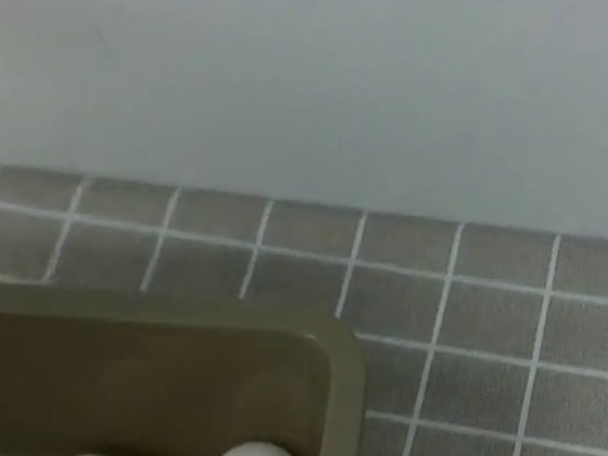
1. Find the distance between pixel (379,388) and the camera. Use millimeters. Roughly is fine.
It's roughly 618 mm from the lens.
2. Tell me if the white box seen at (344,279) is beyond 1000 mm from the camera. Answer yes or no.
The camera can't see the white box from here.
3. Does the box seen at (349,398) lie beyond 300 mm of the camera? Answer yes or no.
Yes.
